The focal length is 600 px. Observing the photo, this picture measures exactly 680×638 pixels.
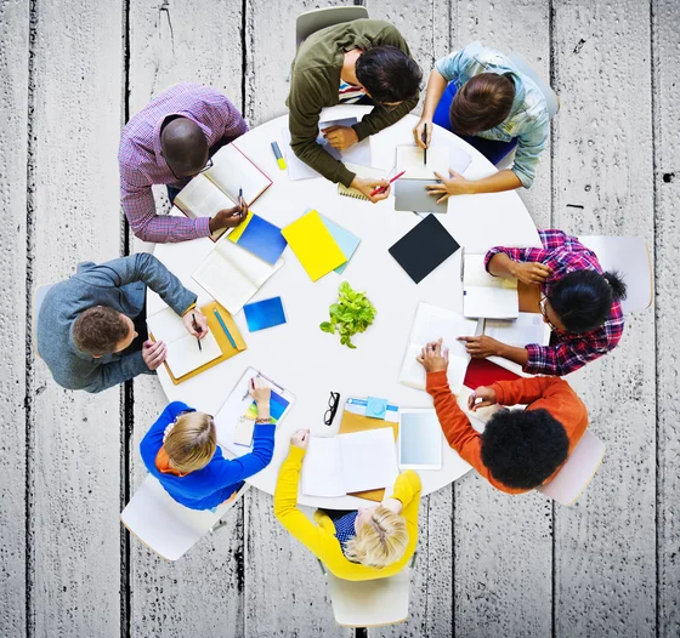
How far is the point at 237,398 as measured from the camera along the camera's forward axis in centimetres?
202

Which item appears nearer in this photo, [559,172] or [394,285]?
[394,285]

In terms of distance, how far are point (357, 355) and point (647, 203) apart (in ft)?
5.43

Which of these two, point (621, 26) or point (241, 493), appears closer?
point (241, 493)

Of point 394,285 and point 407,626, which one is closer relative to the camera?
point 394,285

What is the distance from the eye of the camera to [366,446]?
2.00 meters

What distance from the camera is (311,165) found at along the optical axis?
2.04m

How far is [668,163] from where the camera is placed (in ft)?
8.92

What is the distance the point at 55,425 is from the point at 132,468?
40 centimetres

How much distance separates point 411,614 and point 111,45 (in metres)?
2.94

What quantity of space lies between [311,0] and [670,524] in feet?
9.54

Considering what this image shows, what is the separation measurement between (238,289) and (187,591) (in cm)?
156

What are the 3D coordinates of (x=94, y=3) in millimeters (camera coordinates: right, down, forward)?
(-1116, -1435, 2704)

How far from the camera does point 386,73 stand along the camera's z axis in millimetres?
1858

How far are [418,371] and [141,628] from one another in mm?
1865

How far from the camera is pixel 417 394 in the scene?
2021mm

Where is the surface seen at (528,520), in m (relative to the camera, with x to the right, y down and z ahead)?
(0.86, 0.92, 2.74)

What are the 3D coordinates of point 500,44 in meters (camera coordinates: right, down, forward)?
(0.74, -1.26, 2.72)

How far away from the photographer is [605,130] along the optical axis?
2714 mm

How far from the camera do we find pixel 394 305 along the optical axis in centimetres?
203

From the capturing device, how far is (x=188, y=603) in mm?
2745
